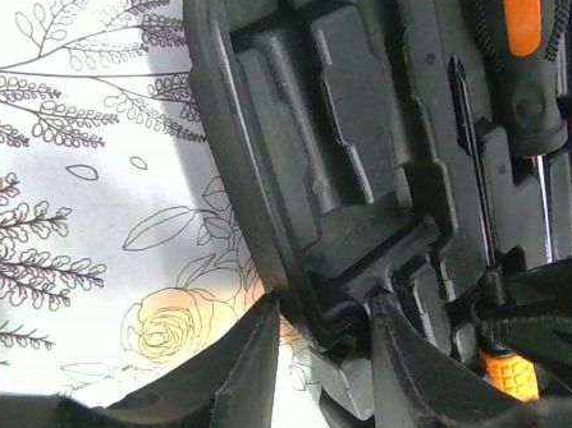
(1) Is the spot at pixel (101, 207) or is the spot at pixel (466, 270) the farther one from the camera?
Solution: the spot at pixel (466, 270)
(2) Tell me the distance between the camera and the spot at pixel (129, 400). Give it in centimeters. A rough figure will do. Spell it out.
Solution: eight centimetres
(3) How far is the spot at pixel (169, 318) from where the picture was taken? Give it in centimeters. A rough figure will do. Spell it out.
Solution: fourteen centimetres
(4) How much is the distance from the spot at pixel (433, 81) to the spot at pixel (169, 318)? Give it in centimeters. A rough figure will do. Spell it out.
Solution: ten centimetres
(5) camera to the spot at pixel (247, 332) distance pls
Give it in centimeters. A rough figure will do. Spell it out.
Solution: eleven centimetres
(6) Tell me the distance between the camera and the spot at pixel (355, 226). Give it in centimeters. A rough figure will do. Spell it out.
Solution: fifteen centimetres
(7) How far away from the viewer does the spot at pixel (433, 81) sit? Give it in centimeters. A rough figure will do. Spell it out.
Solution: fourteen centimetres
